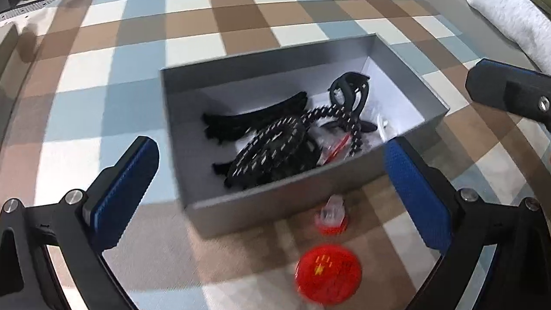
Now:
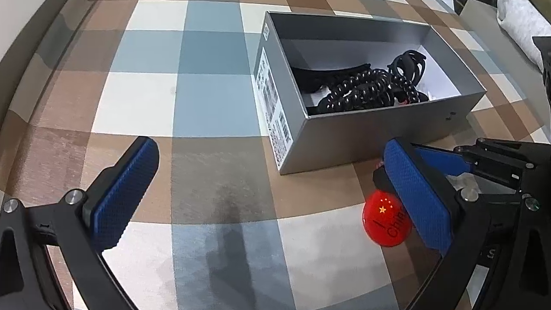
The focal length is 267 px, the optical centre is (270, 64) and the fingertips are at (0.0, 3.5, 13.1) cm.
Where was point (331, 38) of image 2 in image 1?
[252, 75]
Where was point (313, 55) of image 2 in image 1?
[235, 96]
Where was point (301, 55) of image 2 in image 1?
[219, 101]
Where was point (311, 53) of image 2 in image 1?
[232, 95]
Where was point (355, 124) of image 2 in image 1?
[260, 199]
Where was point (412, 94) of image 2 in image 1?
[353, 127]
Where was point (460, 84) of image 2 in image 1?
[416, 100]
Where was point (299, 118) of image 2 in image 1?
[189, 205]
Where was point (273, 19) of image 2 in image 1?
[166, 77]
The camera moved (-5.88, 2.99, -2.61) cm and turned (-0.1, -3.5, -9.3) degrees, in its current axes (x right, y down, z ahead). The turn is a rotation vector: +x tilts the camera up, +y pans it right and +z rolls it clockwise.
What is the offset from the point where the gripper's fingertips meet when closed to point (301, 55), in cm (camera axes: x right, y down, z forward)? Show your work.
In image 1: (219, 101)
Lens distortion: small
Without the rotation = (219, 101) rotated by (0.1, 3.5, 9.3) degrees = (230, 93)
Parallax in x = 230 - 301 = -71 px
Pixels from centre = 230 - 270 = -40 px
Depth = (focal length * move right - pixels from centre * move ahead) / parallax = (267 * (-5.88) - (-40) * (-2.61)) / (-71) = (-1569.96 - 104.4) / (-71) = -1674.36 / (-71) = 23.6 cm
Right of the camera = (x - centre x) * depth / focal length = (301 - 270) * 23.6 / 267 = 2.7 cm
Down from the camera = (y - centre y) * depth / focal length = (55 - 64) * 23.6 / 267 = -0.8 cm
Offset = (right, down, depth) - fingertips = (2.7, -0.8, 23.6) - (0.0, 3.5, 13.1) = (2.7, -4.3, 10.5) cm
Would closing now pinch that exact spot? no
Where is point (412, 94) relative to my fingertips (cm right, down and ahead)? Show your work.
In image 1: (353, 127)
Lens distortion: too large to triangulate
Depth by eye ~ 20.4 cm
Right of the camera ~ 12.1 cm
Down from the camera ~ 2.5 cm
Offset = (right, down, depth) - fingertips = (12.1, 2.5, 20.4) - (0.0, 3.5, 13.1) = (12.1, -1.0, 7.3) cm
Would closing now pinch that exact spot? no
